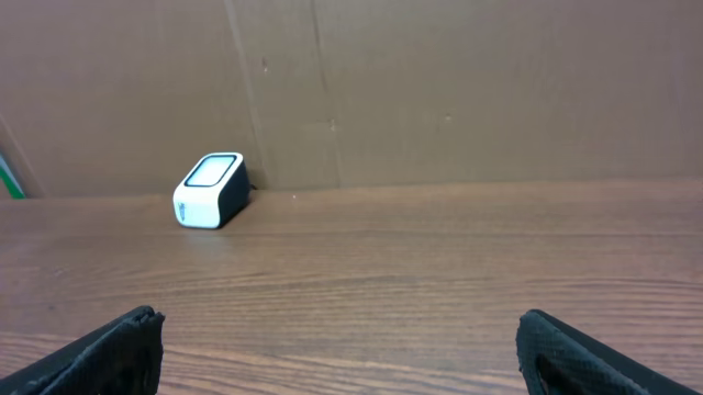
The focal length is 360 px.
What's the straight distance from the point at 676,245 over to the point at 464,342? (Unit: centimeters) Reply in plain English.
The actual distance between the point at 676,245 and the point at 464,342 is close to 28.6 cm.
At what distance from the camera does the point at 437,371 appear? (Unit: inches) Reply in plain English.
The camera sees the point at 437,371 at a depth of 11.5 in.
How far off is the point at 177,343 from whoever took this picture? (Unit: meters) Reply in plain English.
The point at 177,343 is at a depth of 0.355 m.
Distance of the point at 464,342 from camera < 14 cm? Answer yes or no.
No.
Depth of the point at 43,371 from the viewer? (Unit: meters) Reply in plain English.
The point at 43,371 is at a depth of 0.061 m.
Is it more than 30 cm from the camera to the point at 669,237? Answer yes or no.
Yes.
